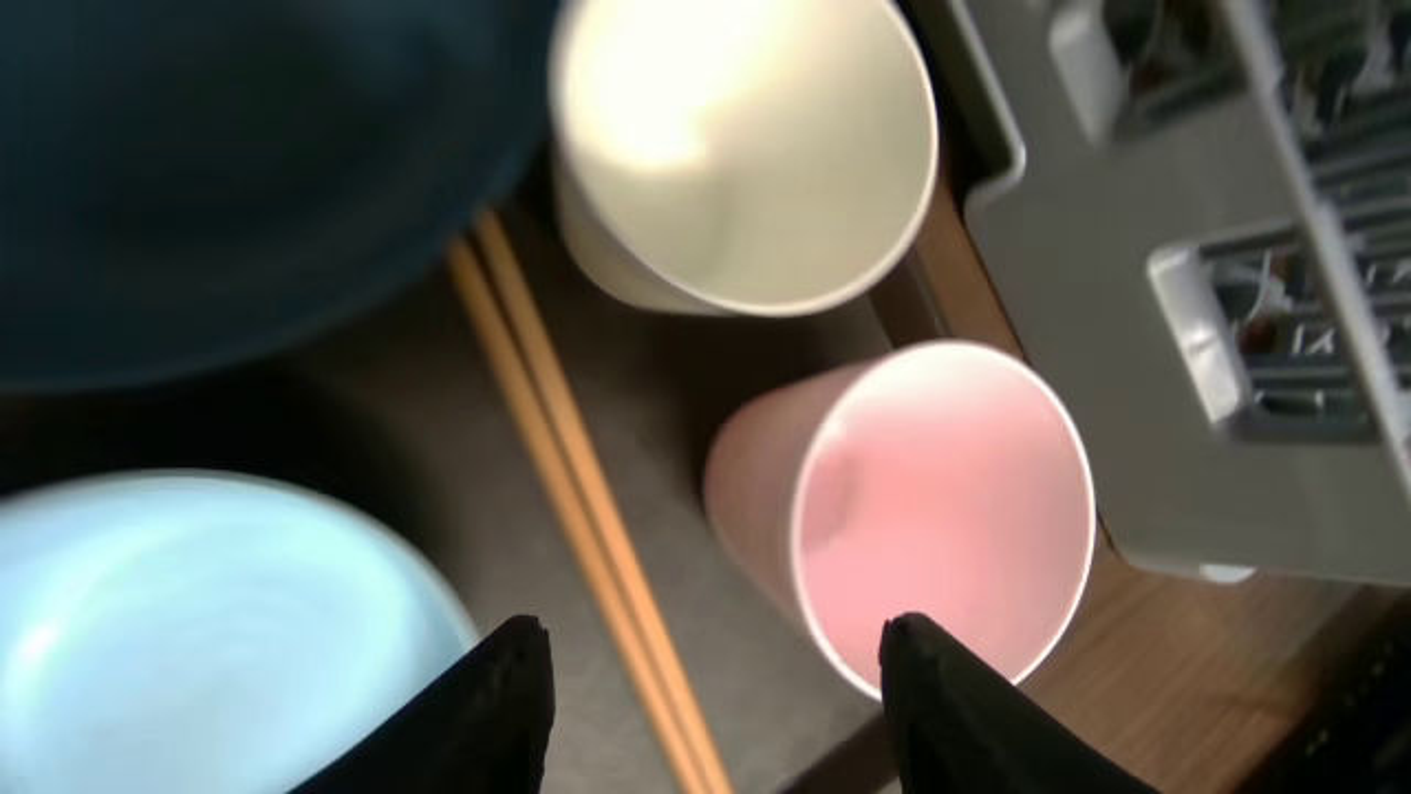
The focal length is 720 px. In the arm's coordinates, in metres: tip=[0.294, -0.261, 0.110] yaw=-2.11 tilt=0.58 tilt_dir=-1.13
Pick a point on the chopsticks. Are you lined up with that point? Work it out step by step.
Chopsticks: pixel (578, 506)
Going straight down, the gripper lands at: (567, 524)
Gap right in the image: about 0.003 m
Gap up in the image: about 0.005 m
Image right, in the arm's axes = (cos(yaw), sin(yaw)) = (cos(-2.11), sin(-2.11)) = (-0.513, -0.858)
Image up, in the arm's axes = (-sin(yaw), cos(yaw)) = (0.858, -0.513)
Move = gap right * image right + gap up * image up = 0.003 * (-0.513, -0.858) + 0.005 * (0.858, -0.513) = (0.003, -0.005) m
Target = tip + move = (0.294, -0.261) + (0.003, -0.005) = (0.297, -0.266) m
Distance to move = sqrt(0.003^2 + (-0.005)^2) = 0.006 m
Lined up (within 0.02 m)? 0.006 < 0.02, so yes
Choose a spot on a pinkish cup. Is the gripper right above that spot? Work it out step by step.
Pinkish cup: pixel (938, 512)
Going straight down, the gripper lands at: (567, 524)
Gap right in the image: about 0.091 m
Gap up in the image: about 0.006 m
Image right, in the arm's axes = (cos(yaw), sin(yaw)) = (cos(-2.11), sin(-2.11)) = (-0.513, -0.858)
Image up, in the arm's axes = (-sin(yaw), cos(yaw)) = (0.858, -0.513)
Move = gap right * image right + gap up * image up = 0.091 * (-0.513, -0.858) + 0.006 * (0.858, -0.513) = (-0.042, -0.081) m
Target = tip + move = (0.294, -0.261) + (-0.042, -0.081) = (0.252, -0.342) m
Distance to move = sqrt((-0.042)^2 + (-0.081)^2) = 0.091 m
Lined up (within 0.02 m)? 0.091 >= 0.02, so no
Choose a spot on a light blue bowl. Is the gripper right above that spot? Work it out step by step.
Light blue bowl: pixel (199, 640)
Going straight down, the gripper lands at: (567, 524)
Gap right in the image: about -0.088 m
Gap up in the image: about -0.025 m
Image right, in the arm's axes = (cos(yaw), sin(yaw)) = (cos(-2.11), sin(-2.11)) = (-0.513, -0.858)
Image up, in the arm's axes = (-sin(yaw), cos(yaw)) = (0.858, -0.513)
Move = gap right * image right + gap up * image up = -0.088 * (-0.513, -0.858) + (-0.025) * (0.858, -0.513) = (0.024, 0.088) m
Target = tip + move = (0.294, -0.261) + (0.024, 0.088) = (0.318, -0.173) m
Distance to move = sqrt(0.024^2 + 0.088^2) = 0.091 m
Lined up (within 0.02 m)? 0.091 >= 0.02, so no
